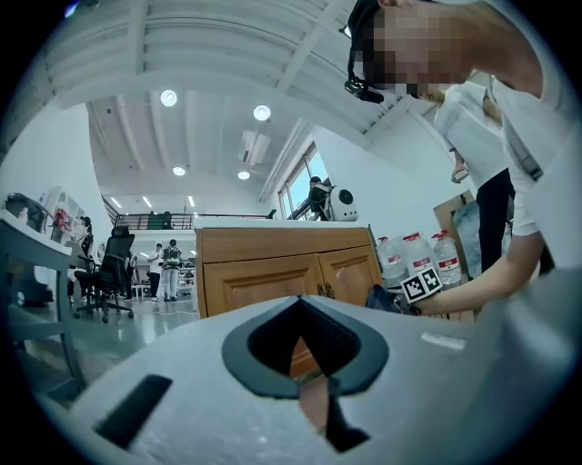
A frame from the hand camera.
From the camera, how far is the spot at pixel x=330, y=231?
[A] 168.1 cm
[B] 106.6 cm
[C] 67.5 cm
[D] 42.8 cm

[D]

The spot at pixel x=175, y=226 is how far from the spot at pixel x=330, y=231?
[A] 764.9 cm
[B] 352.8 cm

[A]

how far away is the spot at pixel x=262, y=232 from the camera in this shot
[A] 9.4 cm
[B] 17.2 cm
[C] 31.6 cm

[C]

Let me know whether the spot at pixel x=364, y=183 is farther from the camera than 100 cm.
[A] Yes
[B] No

[A]

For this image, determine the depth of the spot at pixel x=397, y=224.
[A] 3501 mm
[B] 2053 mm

[B]

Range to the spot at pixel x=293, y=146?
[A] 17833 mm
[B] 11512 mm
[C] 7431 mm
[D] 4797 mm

[D]

